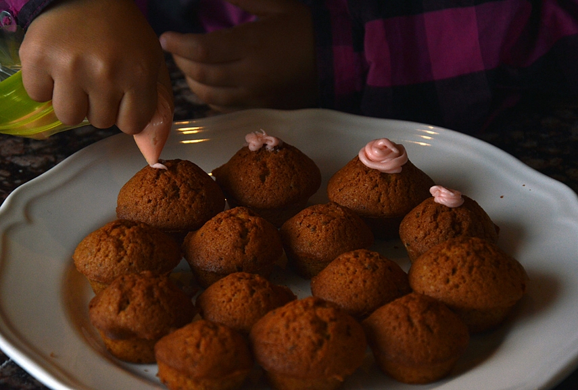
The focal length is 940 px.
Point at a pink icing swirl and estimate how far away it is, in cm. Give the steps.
Location: (383, 155)
Edge pixels: (359, 151), (407, 159)
Size in pixels = √((407 − 359)² + (159 − 151)²) = 49 px
True size ≈ 2.4 cm
Depth = focal length × true size ÷ size in pixels = 940 × 2.4 ÷ 49 = 46.0 cm
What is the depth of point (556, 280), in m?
0.425
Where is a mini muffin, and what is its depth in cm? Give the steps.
Location: (470, 280)
Edge pixels: (414, 261), (522, 296)
Size in pixels = √((522 − 414)² + (296 − 261)²) = 114 px
True size ≈ 4.9 cm
Depth = focal length × true size ÷ size in pixels = 940 × 4.9 ÷ 114 = 40.4 cm
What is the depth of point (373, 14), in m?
0.565
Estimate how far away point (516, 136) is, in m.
0.571
